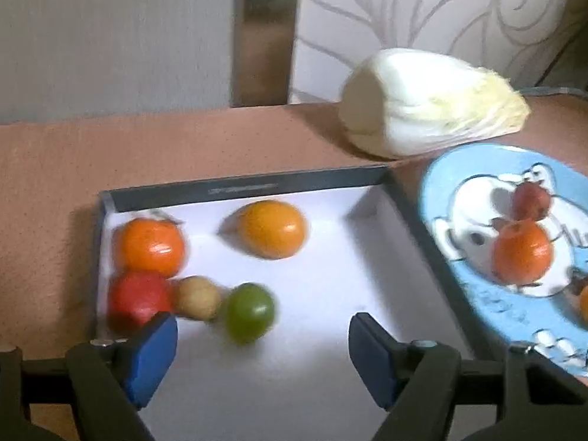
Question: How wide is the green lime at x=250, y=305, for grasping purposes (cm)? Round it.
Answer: Approx. 2 cm.

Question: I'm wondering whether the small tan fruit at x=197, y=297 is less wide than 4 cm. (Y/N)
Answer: Y.

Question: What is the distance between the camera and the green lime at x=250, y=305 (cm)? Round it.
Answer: Approx. 20 cm.

